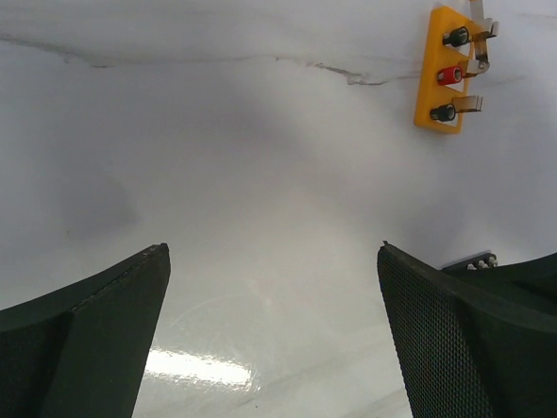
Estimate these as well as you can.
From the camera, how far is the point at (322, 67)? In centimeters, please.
20.2
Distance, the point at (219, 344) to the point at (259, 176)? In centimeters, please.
9.1
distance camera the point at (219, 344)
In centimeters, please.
19.4
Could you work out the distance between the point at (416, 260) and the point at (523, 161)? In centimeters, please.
26.8
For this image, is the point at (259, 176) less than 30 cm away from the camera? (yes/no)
yes
